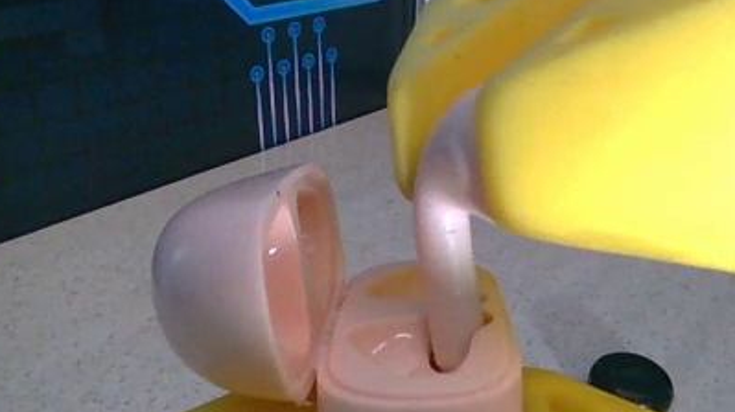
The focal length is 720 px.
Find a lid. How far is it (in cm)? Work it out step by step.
Location: (251, 256)
Opposite edges: (248, 179), (248, 394)
Apparent span = 394 - 179 = 215 px
Actual span ≈ 2.3 cm
Distance = focal length × actual span / apparent span = 720 × 2.3 / 215 = 7.7 cm
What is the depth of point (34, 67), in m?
0.58
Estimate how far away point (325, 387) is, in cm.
6.9
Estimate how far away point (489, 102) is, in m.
0.07
